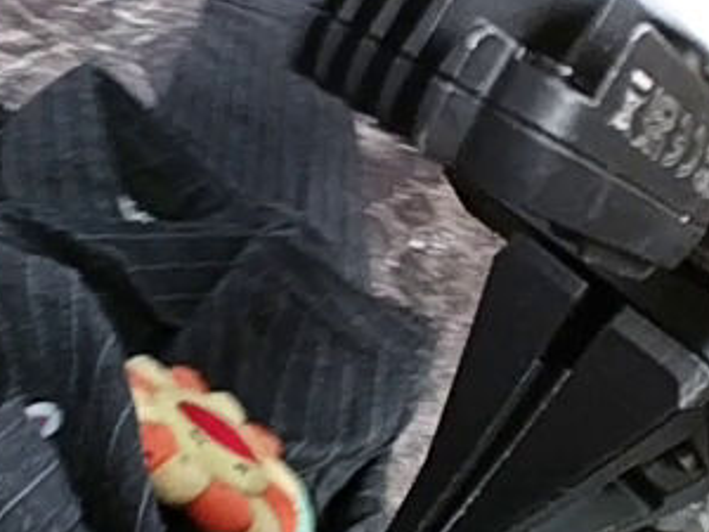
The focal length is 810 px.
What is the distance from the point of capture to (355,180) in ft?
1.571

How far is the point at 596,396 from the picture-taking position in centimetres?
12.6

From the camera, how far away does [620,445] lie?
12.3 cm

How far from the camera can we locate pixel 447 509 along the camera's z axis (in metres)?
0.139

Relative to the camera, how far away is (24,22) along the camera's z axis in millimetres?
414

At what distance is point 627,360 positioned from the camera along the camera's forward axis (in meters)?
0.124

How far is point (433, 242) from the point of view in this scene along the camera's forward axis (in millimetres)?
496

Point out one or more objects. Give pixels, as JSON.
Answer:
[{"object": "brooch", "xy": [218, 469]}]

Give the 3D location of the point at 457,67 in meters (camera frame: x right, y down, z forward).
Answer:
(0.011, -0.021, 0.082)

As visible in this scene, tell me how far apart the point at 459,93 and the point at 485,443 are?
75 mm

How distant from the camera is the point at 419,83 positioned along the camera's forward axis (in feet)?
0.277

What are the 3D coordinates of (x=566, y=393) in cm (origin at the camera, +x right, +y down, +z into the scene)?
(3.5, 2.1, 13.0)
